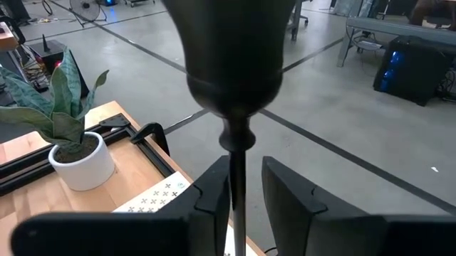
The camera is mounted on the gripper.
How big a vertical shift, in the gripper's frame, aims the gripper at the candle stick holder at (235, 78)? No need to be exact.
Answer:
Target offset 5 cm up.
